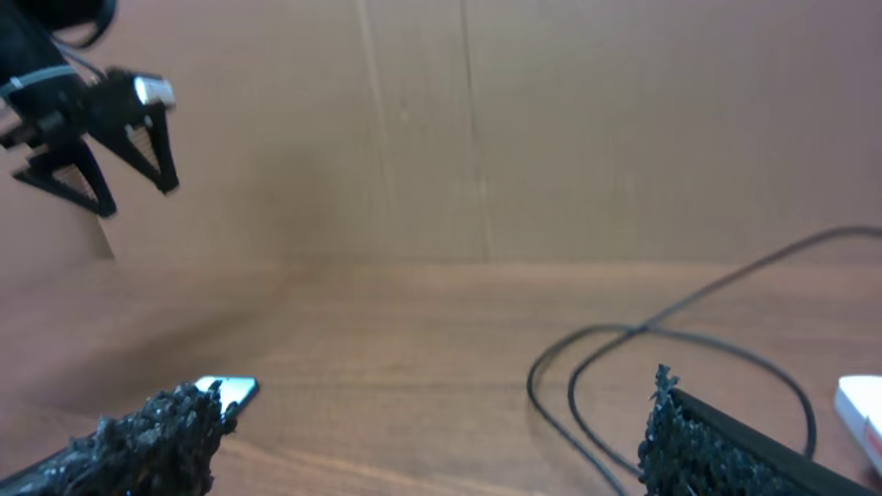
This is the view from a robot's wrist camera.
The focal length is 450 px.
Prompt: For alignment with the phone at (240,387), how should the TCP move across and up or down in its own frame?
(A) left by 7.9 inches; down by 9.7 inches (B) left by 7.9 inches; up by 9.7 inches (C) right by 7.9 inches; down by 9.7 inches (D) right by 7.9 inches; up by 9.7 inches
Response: A

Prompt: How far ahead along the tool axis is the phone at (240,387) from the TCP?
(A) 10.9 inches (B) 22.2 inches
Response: A

